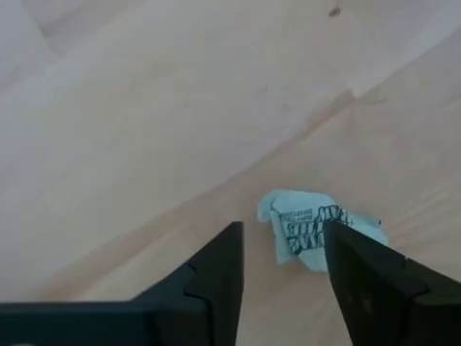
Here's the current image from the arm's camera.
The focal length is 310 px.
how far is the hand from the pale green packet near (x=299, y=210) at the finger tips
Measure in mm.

16

